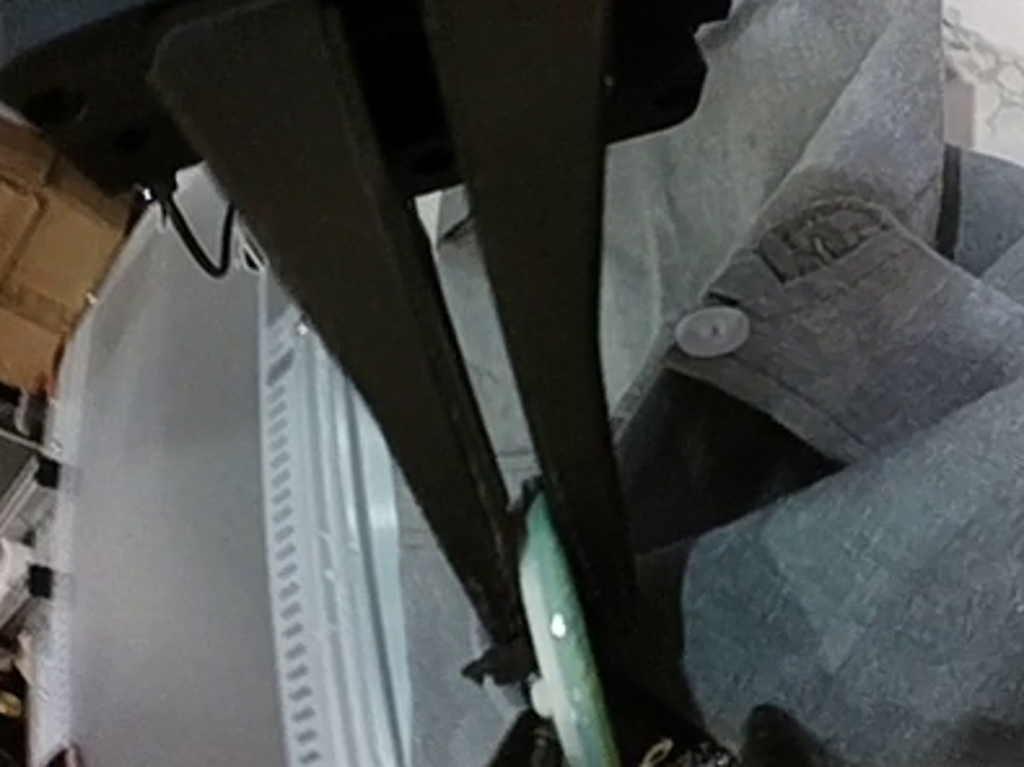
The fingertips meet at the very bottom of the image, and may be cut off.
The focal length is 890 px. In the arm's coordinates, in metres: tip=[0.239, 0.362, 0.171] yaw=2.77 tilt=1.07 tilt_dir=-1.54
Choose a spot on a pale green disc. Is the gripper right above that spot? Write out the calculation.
Pale green disc: at (561, 643)
Going straight down, the gripper lands at: (646, 744)
Gap right in the picture ≈ 0.002 m
Gap up in the picture ≈ 0.011 m
Picture right, in the arm's axes = (cos(yaw), sin(yaw)) = (cos(2.77), sin(2.77)) = (-0.932, 0.363)
Picture up, in the arm's axes = (-sin(yaw), cos(yaw)) = (-0.363, -0.932)
Move = gap right × picture right + gap up × picture up = 0.002 × (-0.932, 0.363) + 0.011 × (-0.363, -0.932) = (-0.006, -0.010) m
Target = tip + move = (0.239, 0.362) + (-0.006, -0.010) = (0.233, 0.352) m
Length of the move = √((-0.006)² + (-0.010)²) = 0.012 m
Lined up (within 0.02 m)? 0.012 < 0.02, so yes
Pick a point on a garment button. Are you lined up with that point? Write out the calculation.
Garment button: at (711, 332)
Going straight down, the gripper lands at: (646, 744)
Gap right in the picture ≈ 0.001 m
Gap up in the picture ≈ 0.061 m
Picture right, in the arm's axes = (cos(yaw), sin(yaw)) = (cos(2.77), sin(2.77)) = (-0.932, 0.363)
Picture up, in the arm's axes = (-sin(yaw), cos(yaw)) = (-0.363, -0.932)
Move = gap right × picture right + gap up × picture up = 0.001 × (-0.932, 0.363) + 0.061 × (-0.363, -0.932) = (-0.023, -0.056) m
Target = tip + move = (0.239, 0.362) + (-0.023, -0.056) = (0.216, 0.306) m
Length of the move = √((-0.023)² + (-0.056)²) = 0.061 m
Lined up (within 0.02 m)? 0.061 ≥ 0.02, so no
